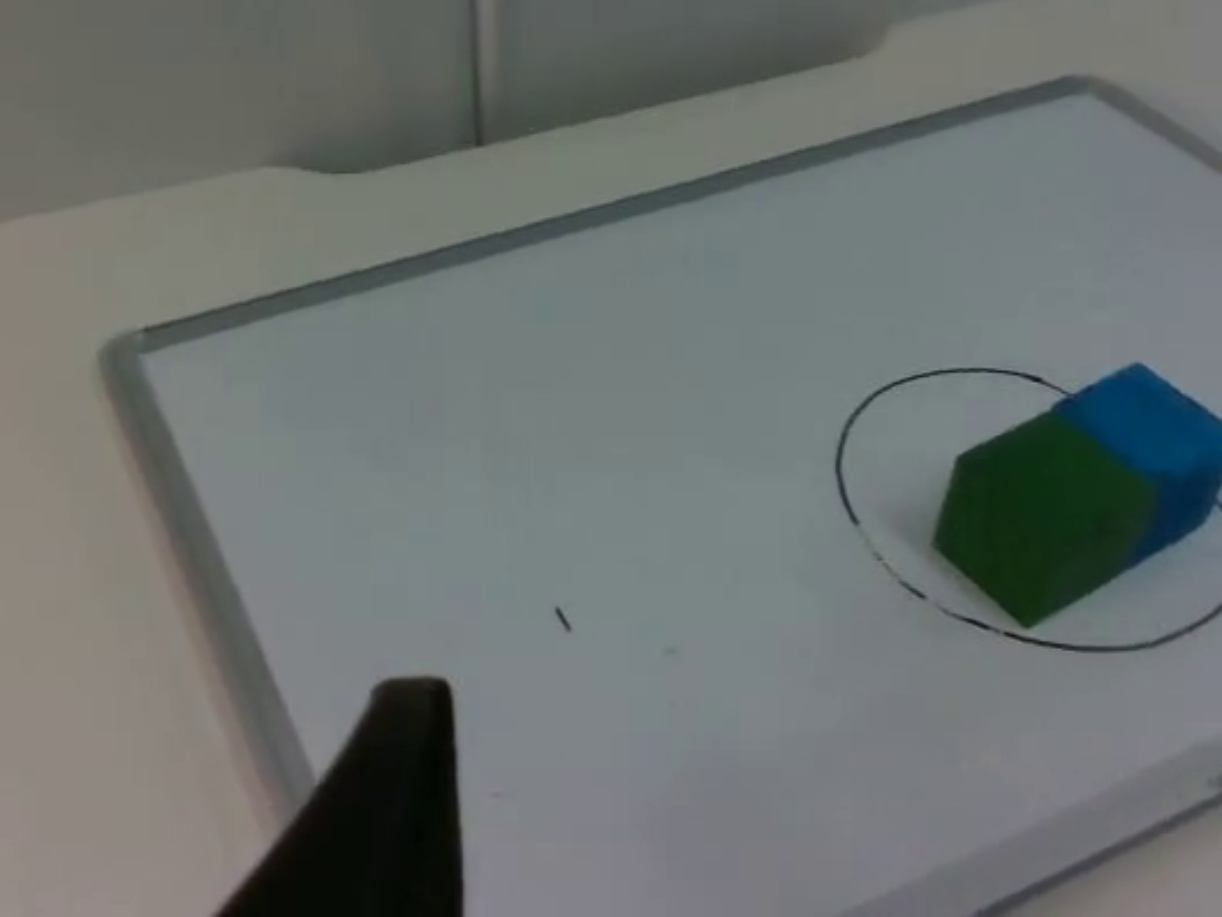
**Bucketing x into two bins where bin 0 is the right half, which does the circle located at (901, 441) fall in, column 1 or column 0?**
column 0

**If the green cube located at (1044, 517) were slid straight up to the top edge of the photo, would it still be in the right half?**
yes

